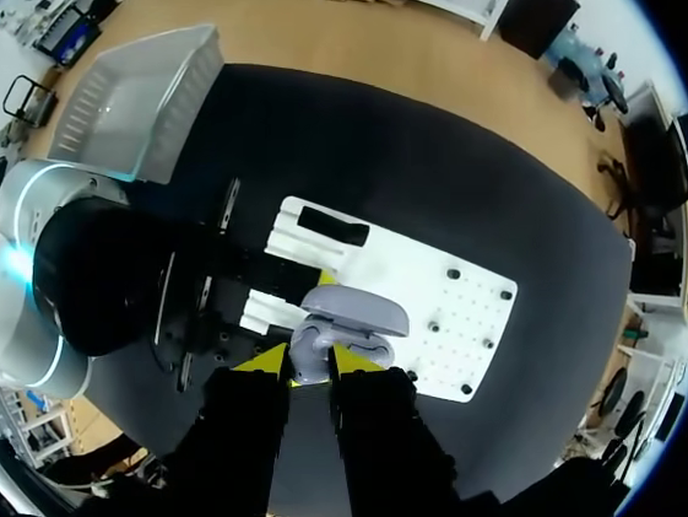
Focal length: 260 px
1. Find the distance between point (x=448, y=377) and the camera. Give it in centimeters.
26.7
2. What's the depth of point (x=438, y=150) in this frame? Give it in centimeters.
28.0
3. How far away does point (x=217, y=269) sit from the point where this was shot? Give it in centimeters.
12.2
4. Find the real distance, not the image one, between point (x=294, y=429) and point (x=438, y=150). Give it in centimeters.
38.4
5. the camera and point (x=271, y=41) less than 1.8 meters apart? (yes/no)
yes
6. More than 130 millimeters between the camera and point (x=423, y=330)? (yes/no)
yes
